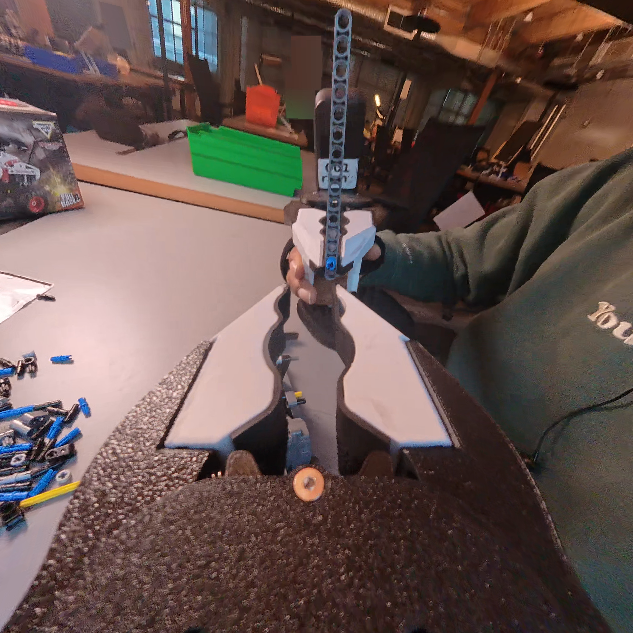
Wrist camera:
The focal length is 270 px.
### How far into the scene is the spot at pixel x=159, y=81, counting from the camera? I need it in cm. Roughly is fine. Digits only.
336

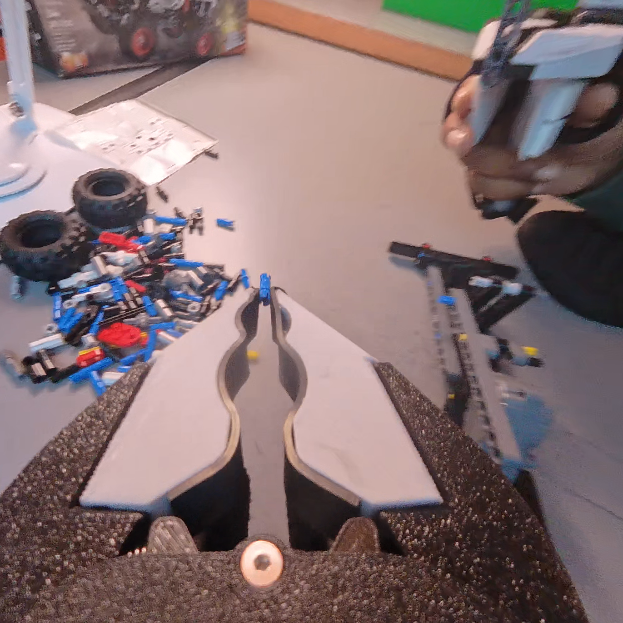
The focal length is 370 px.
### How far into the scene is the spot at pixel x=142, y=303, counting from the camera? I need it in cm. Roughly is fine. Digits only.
23

